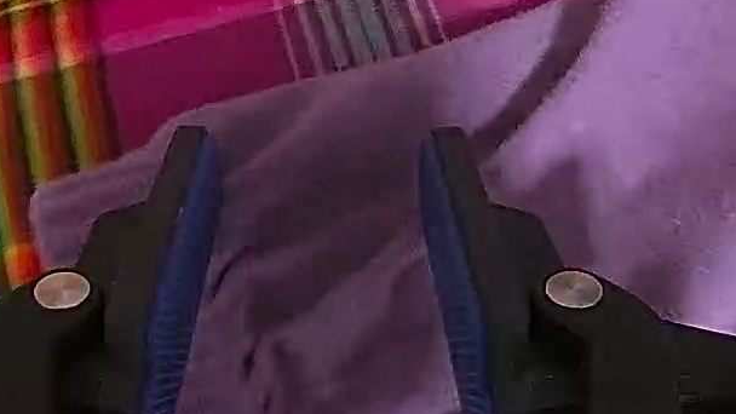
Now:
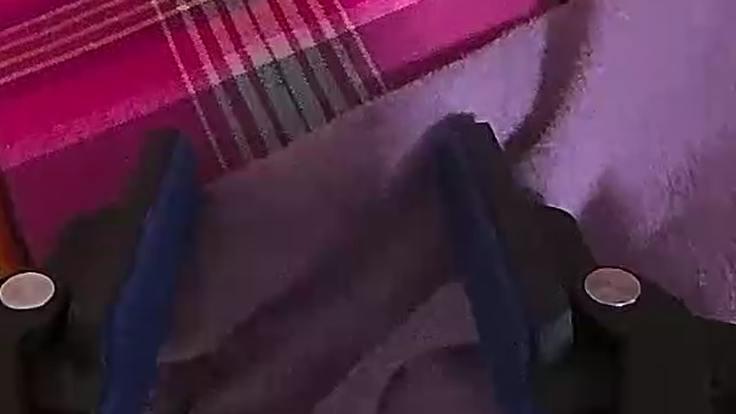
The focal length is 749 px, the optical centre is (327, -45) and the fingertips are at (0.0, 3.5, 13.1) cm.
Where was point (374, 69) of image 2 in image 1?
[435, 12]
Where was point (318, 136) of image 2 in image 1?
[373, 70]
